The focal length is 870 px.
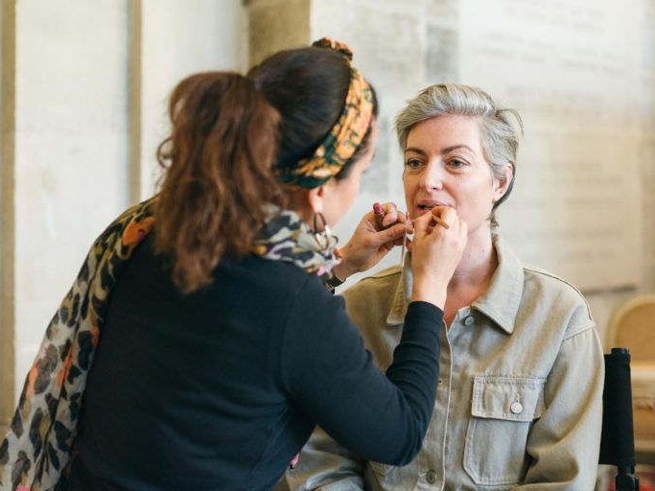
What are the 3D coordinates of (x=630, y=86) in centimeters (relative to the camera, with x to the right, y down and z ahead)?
(142, -74, 407)

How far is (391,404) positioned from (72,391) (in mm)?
512

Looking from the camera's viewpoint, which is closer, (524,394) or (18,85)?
(524,394)

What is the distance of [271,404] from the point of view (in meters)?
1.23

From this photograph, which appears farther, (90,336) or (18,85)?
(18,85)

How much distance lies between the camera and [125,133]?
262 cm

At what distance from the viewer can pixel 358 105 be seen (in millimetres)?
1274

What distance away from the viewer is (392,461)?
4.25 feet

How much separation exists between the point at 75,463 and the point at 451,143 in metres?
0.93

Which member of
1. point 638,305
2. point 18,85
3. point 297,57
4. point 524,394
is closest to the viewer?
point 297,57

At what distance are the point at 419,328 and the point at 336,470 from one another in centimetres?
48

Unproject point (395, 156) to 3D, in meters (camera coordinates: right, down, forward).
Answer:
(0.23, -0.30, 2.95)

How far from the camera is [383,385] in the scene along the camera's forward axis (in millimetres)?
1248

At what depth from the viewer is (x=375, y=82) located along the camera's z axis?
2796 mm

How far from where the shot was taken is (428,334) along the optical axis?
1.36m

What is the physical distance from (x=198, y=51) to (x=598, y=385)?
1709mm

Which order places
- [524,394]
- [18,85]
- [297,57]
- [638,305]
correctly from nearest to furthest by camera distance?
[297,57]
[524,394]
[18,85]
[638,305]

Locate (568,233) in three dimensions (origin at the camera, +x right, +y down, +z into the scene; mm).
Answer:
(1069, -53, 3863)

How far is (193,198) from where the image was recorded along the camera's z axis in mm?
1173

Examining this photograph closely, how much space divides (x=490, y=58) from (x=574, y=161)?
720mm

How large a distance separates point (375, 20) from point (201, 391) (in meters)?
1.88

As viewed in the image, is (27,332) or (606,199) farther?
(606,199)

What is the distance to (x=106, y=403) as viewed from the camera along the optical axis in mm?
1288
